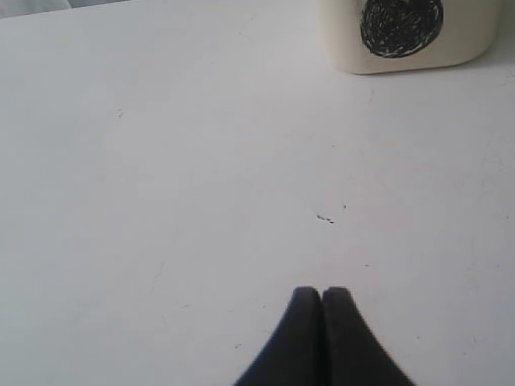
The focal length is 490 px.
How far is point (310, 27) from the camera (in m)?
0.544
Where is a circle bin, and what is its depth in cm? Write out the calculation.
Location: (402, 22)
Opposite edges: (319, 22), (496, 22)
Apparent size = 496 − 319 = 177 px
Real size ≈ 14.2 cm
Distance = focal length × real size ÷ apparent size = 490 × 14.2 ÷ 177 = 39.3 cm
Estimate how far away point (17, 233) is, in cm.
35.9
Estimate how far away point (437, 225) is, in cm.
30.3
